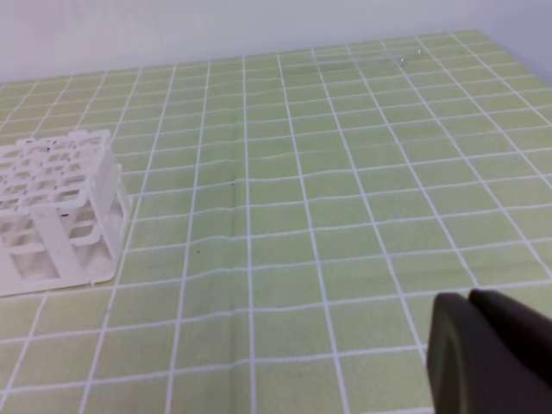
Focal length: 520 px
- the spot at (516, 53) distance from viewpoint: 72.7 cm
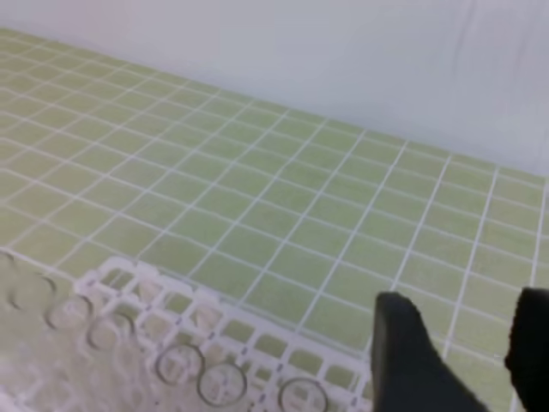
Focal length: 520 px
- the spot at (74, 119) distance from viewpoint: 58.5 cm
